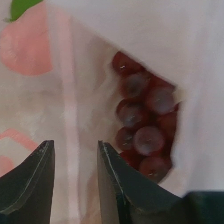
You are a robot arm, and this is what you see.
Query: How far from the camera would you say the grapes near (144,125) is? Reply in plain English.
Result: Roughly 21.9 cm from the viewpoint.
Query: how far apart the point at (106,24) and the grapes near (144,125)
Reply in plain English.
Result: 8.4 cm or so.
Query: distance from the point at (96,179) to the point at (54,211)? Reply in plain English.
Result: They're about 4.5 cm apart.
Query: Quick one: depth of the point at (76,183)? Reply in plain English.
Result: It's roughly 24.3 cm from the lens.
